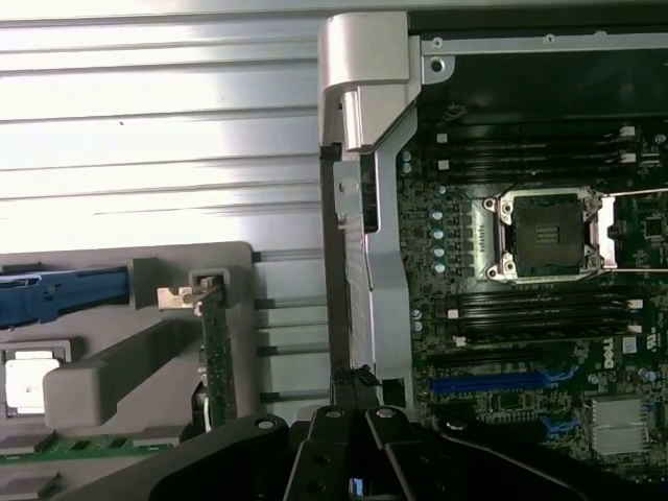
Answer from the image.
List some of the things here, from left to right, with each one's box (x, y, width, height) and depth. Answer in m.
green expansion card: [0, 435, 172, 31], 0.322 m
blue plastic bracket: [0, 267, 129, 62], 0.204 m
green expansion card: [200, 289, 37, 139], 0.285 m
open computer chassis: [319, 6, 349, 476], 0.328 m
green computer motherboard: [397, 120, 271, 362], 0.331 m

